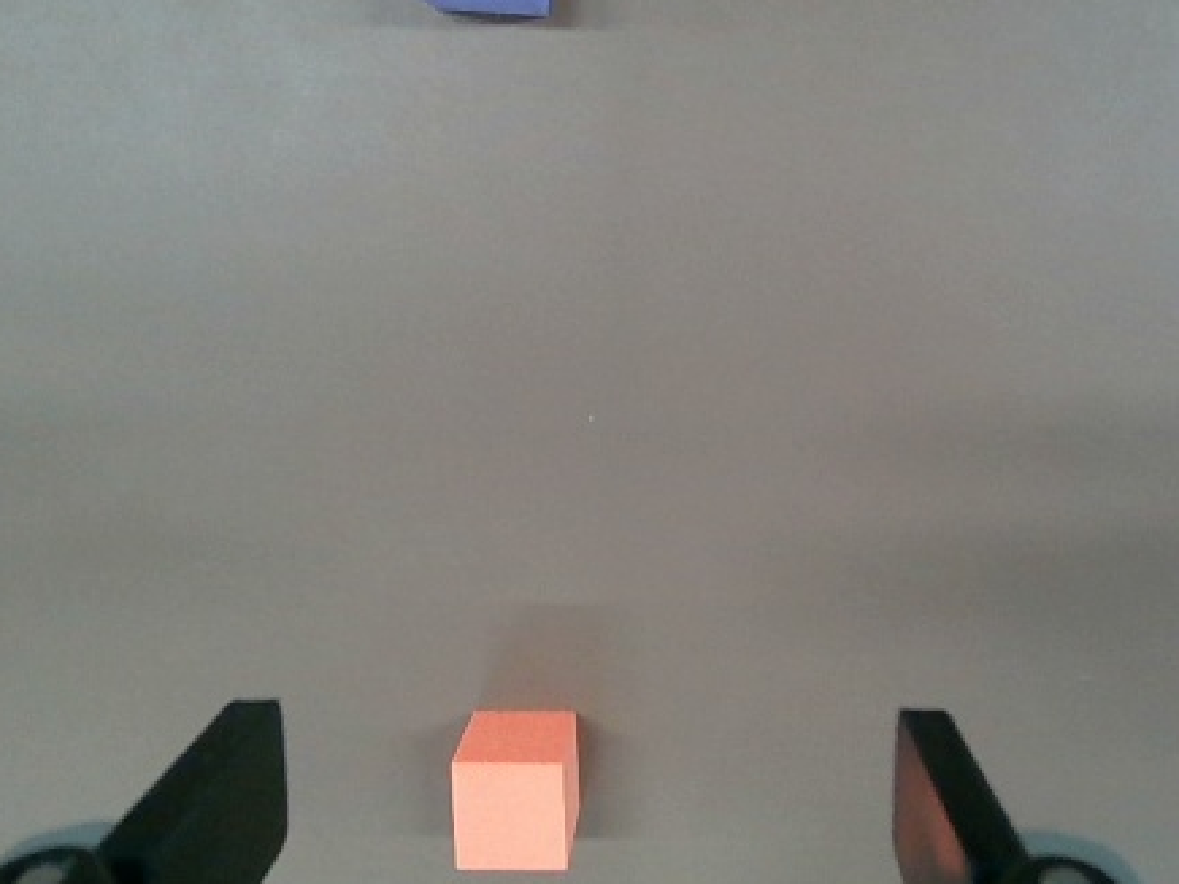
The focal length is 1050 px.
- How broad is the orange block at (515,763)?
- 0.07 m
